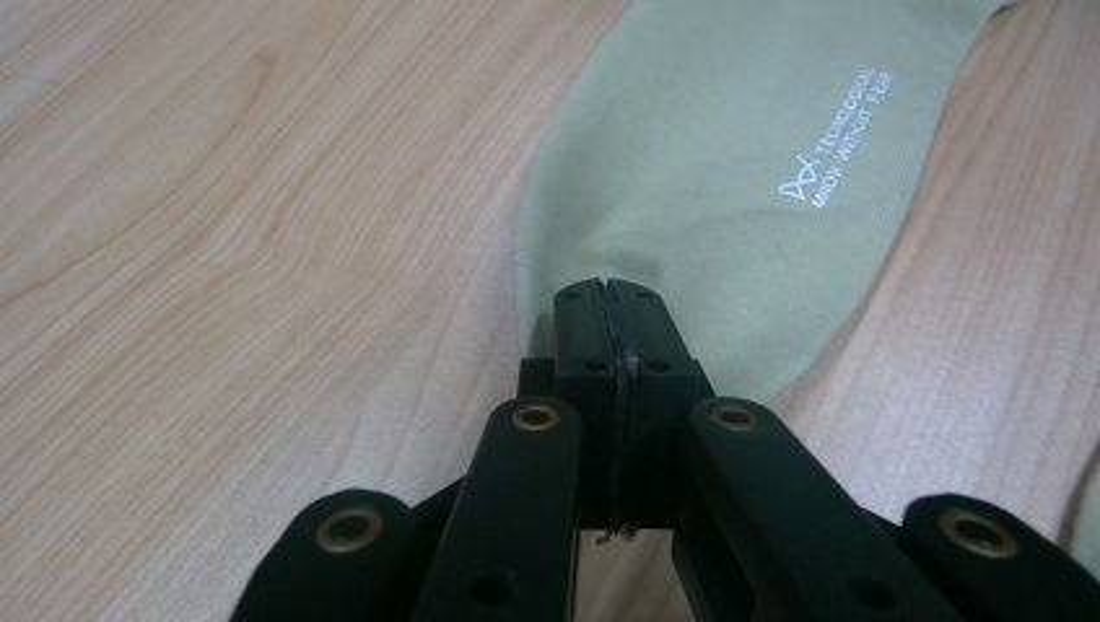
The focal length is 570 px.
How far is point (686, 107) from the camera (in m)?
0.124
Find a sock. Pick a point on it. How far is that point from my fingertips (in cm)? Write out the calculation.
Where the fingertips would meet: at (598, 348), depth ≈ 11.4 cm
Sock: at (735, 146), depth ≈ 11.6 cm
Ahead = object depth - fingertip depth = 11.6 - 11.4 = 0.2 cm
Right of the fingertips ≈ 2.9 cm
Down from the fingertips ≈ -4.2 cm
Total distance = √(ahead² + right² + down²) = √(0.2² + 2.9² + (-4.2)²) = 5.1 cm
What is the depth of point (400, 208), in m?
0.134
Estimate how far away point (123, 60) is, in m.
0.168
